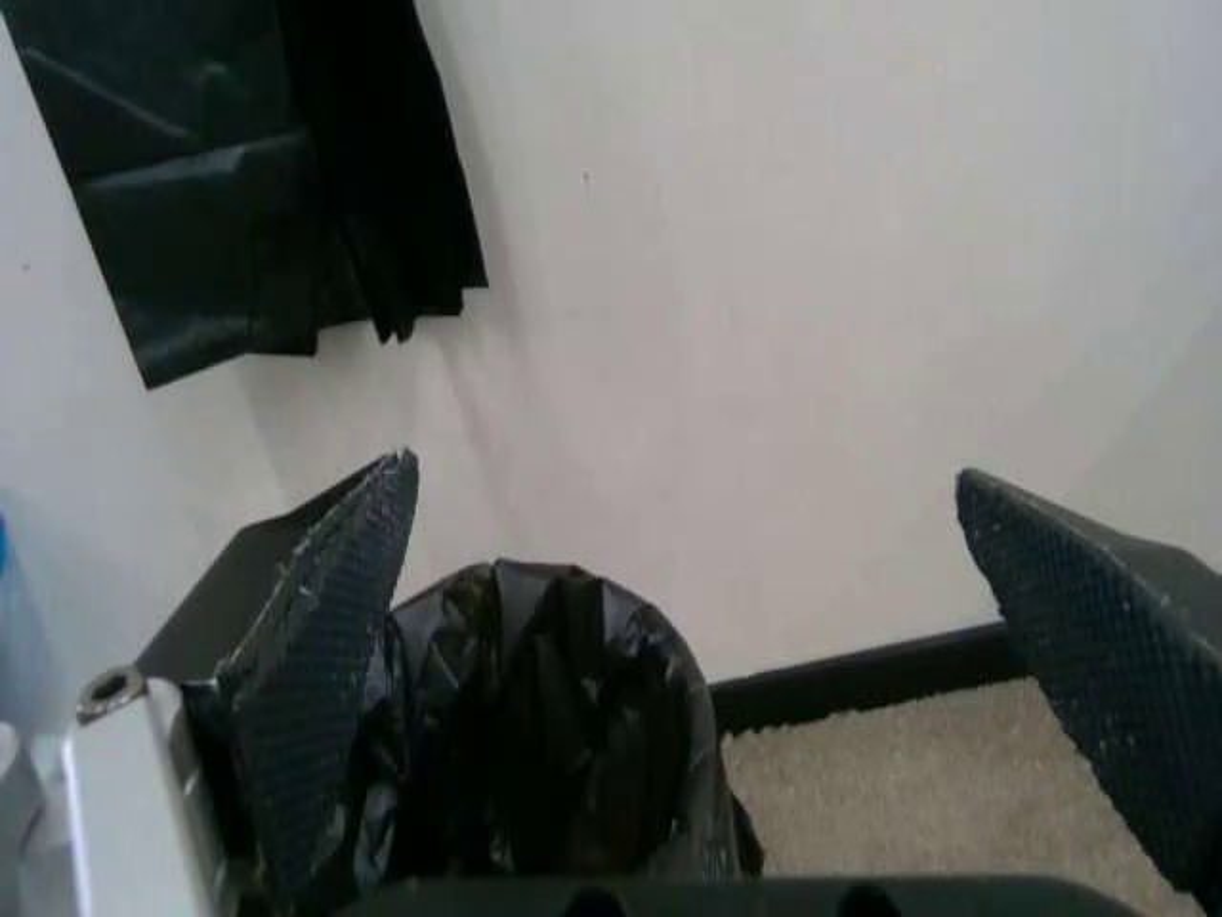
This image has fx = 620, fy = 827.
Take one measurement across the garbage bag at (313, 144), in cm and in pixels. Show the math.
Real size ≈ 26.1 cm
Edge pixels: (75, 197), (448, 115)
Size in the image = √((448 - 75)² + (197 - 115)²) = 382 px
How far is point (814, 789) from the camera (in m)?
0.587
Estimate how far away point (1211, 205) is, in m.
0.480
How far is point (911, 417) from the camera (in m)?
0.549
